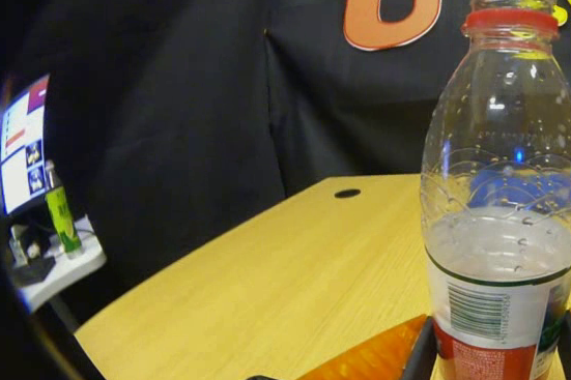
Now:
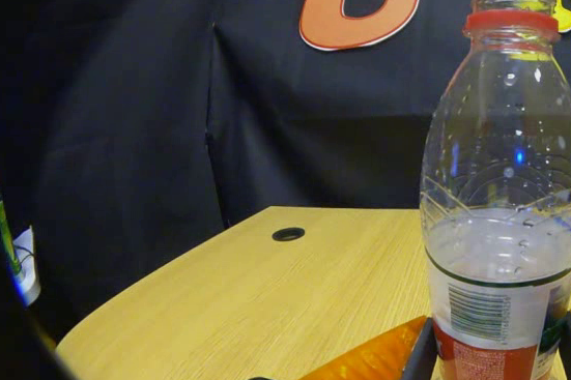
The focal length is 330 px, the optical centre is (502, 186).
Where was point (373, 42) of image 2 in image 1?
[407, 42]
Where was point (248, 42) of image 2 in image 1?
[298, 47]
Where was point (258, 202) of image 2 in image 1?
[316, 178]
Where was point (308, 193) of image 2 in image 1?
[361, 168]
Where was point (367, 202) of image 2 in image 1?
[410, 170]
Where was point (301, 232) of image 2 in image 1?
[357, 191]
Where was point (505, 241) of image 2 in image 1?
moved
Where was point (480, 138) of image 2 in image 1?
moved
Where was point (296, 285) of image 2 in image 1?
[359, 220]
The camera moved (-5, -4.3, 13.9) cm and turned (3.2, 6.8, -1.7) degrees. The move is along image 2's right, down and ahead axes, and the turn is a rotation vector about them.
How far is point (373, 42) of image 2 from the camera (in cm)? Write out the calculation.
Match in image 1: (407, 42)
Lens distortion: too large to triangulate
Depth ~ 50.7 cm
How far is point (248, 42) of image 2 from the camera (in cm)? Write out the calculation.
Match in image 1: (298, 47)
Lens distortion: too large to triangulate
Depth ~ 48.7 cm
